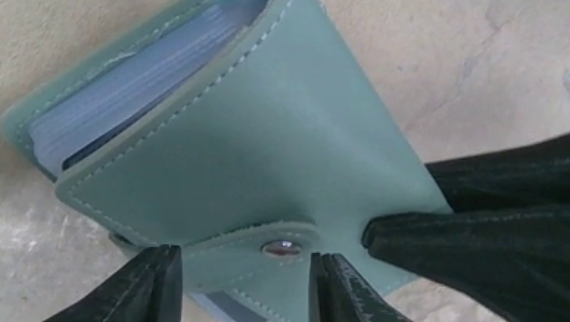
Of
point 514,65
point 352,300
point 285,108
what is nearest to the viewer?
point 352,300

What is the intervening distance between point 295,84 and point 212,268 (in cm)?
6.0

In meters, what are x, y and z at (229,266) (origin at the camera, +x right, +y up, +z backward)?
(-0.015, -0.028, -0.167)

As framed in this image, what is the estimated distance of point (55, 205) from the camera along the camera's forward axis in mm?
172

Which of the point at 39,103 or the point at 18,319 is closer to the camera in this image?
the point at 39,103

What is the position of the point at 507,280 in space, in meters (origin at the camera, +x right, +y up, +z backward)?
(0.055, -0.030, -0.159)

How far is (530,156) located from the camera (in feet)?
0.49

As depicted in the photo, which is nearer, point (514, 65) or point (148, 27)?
point (148, 27)

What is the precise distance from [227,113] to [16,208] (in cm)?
7.4

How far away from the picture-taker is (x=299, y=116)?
13.5 cm

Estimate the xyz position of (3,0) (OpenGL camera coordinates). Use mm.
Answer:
(-67, 38, -149)

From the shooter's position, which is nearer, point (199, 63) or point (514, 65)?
point (199, 63)

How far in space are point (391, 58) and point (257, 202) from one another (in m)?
0.10

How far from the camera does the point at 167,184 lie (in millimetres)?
139

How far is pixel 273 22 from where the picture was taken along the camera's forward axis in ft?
0.40

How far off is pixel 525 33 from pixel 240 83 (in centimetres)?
17.8

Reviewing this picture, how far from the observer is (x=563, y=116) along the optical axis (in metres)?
0.30

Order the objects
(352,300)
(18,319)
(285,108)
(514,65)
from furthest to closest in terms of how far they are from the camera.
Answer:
(514,65) → (18,319) → (285,108) → (352,300)

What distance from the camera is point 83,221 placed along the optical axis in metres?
0.18

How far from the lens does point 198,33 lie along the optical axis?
138 millimetres

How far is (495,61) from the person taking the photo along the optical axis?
257 mm

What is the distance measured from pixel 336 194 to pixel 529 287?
0.05 metres

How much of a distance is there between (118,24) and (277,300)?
0.09 metres
